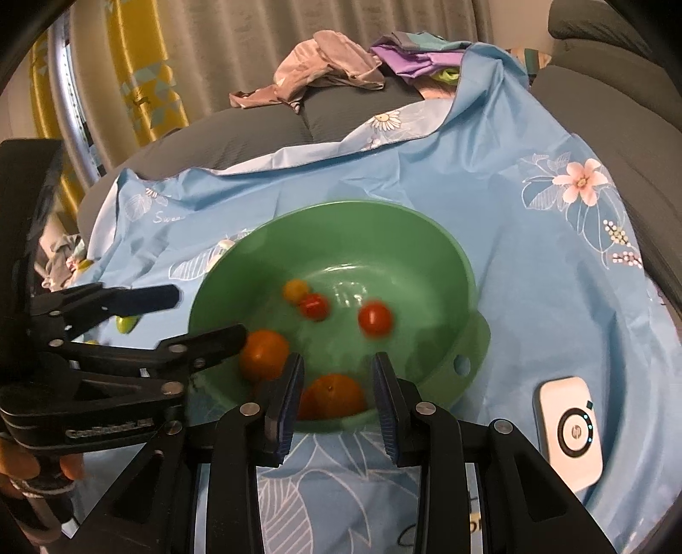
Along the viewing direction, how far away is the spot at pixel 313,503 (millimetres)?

134 mm.

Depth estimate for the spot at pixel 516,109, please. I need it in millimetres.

Roughly 360 mm.

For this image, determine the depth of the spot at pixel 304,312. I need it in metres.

The spot at pixel 304,312 sits about 0.243 m away.

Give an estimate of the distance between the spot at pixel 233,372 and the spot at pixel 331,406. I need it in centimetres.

roughly 8.2 cm

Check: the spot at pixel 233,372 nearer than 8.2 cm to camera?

no

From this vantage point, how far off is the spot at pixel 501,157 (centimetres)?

40.1 cm or so.

